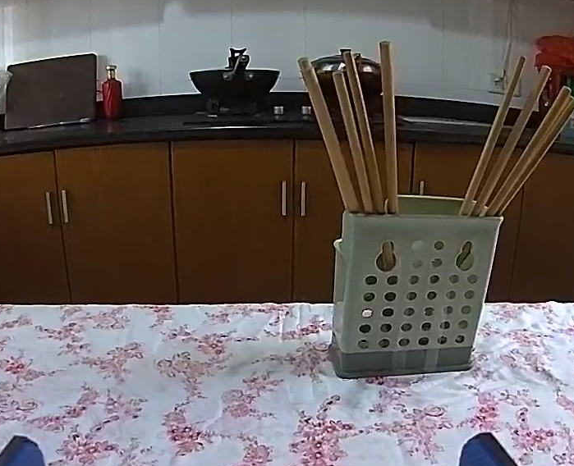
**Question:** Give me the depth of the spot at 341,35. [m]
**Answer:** 1.92 m

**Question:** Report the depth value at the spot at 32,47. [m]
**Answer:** 1.85 m

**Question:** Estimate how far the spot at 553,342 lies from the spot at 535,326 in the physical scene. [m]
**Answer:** 0.04 m

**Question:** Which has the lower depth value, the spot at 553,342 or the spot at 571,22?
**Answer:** the spot at 553,342

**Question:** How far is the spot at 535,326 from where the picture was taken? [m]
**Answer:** 0.50 m

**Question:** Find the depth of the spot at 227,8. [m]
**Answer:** 1.87 m

